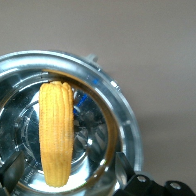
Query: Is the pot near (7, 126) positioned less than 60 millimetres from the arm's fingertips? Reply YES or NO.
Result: NO
